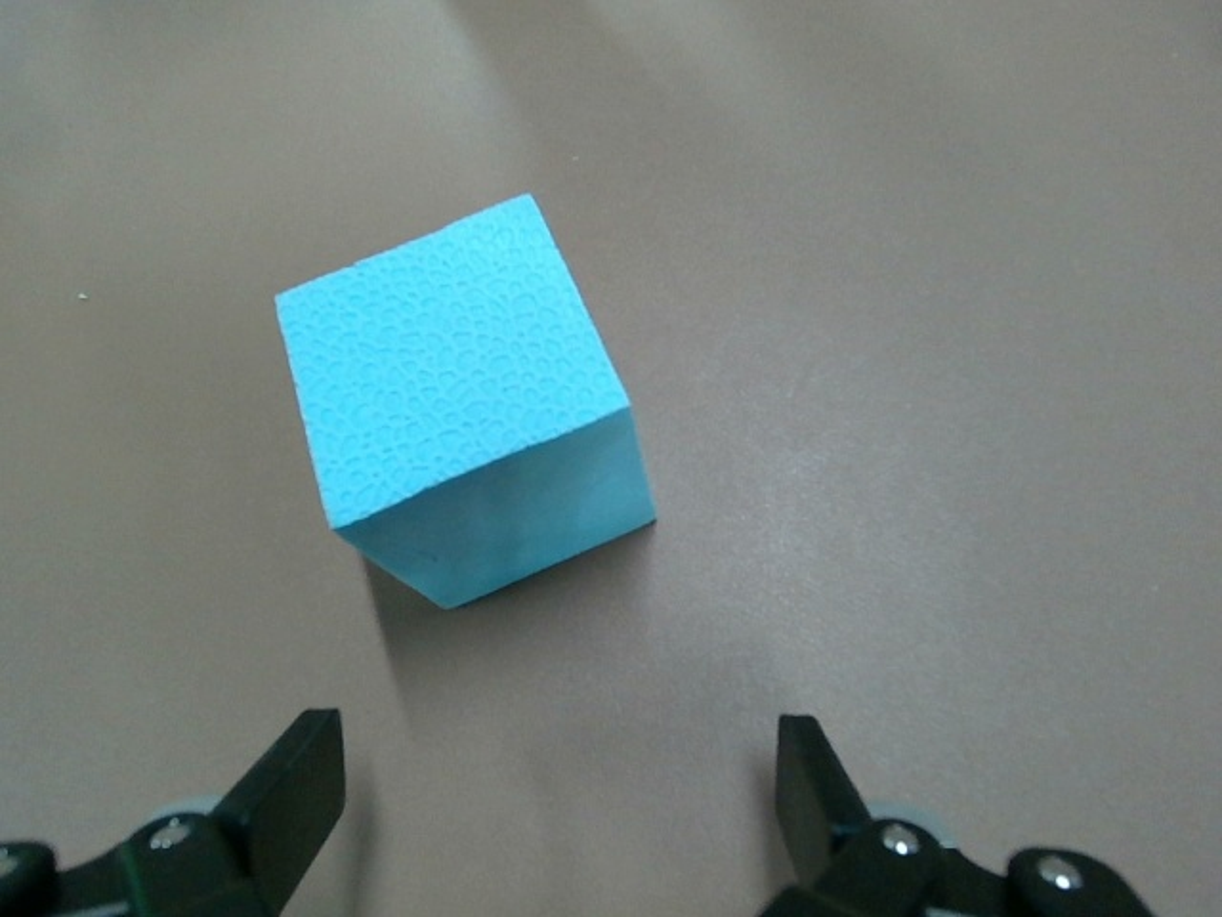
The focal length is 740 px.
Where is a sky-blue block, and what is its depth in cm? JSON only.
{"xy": [464, 400], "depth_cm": 14.4}
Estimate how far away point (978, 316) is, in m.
0.208
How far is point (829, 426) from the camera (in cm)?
20.0
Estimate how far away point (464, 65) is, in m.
0.277
